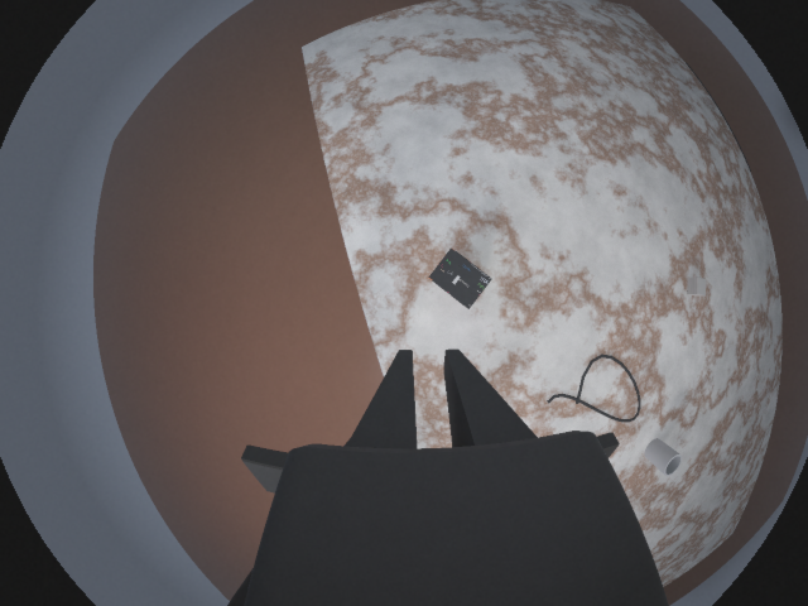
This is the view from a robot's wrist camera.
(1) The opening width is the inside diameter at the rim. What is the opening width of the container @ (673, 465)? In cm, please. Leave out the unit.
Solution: 3.6
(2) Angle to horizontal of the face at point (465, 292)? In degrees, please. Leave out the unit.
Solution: 0
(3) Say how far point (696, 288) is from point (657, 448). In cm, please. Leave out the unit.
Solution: 28.1
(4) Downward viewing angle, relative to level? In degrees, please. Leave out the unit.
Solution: 79
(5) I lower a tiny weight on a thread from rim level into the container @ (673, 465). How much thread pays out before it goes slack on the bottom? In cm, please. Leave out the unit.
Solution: 6.8
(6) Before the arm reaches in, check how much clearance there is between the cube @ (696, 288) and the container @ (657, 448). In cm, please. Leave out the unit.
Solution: 26.3
